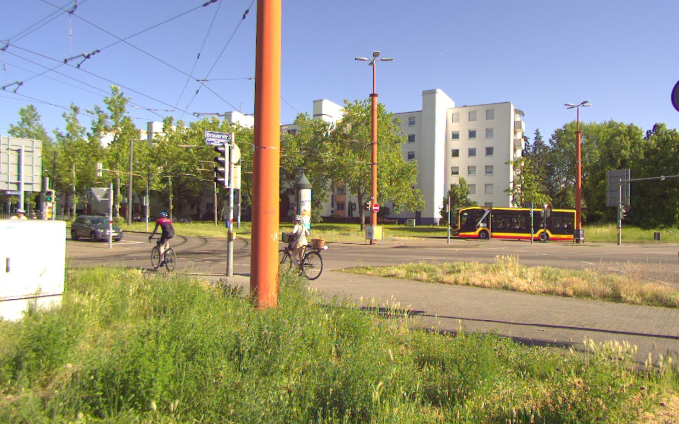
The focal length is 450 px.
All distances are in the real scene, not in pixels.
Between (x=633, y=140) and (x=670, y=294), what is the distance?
78388 mm

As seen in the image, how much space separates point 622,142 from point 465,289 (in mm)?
78346

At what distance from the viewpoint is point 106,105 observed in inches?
1748

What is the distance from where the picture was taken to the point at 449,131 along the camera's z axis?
2881 inches

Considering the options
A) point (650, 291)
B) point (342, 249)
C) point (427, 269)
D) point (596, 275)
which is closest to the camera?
point (650, 291)

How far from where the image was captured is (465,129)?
236 feet

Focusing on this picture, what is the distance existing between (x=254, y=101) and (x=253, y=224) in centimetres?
186

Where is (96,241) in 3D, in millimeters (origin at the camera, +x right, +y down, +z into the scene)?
(-14272, 1647, 26448)

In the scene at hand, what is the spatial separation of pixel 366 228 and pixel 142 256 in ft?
54.1

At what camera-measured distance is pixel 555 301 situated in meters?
8.44

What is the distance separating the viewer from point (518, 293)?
9206mm

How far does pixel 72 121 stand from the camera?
166 ft

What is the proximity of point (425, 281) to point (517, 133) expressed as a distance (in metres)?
75.8

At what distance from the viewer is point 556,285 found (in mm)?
9981

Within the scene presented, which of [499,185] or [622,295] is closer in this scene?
[622,295]

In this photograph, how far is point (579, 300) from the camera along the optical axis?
875 centimetres

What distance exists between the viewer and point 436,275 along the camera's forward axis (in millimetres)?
11720

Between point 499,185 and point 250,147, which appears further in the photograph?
point 499,185

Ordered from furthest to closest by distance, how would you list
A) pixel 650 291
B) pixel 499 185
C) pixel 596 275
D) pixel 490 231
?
1. pixel 499 185
2. pixel 490 231
3. pixel 596 275
4. pixel 650 291

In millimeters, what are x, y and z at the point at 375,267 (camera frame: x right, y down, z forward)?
(1071, 1575, 13425)

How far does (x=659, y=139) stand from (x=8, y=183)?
71.5m

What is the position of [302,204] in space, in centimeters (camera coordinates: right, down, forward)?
(-325, -64, 3975)

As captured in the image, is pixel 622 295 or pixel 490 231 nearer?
pixel 622 295
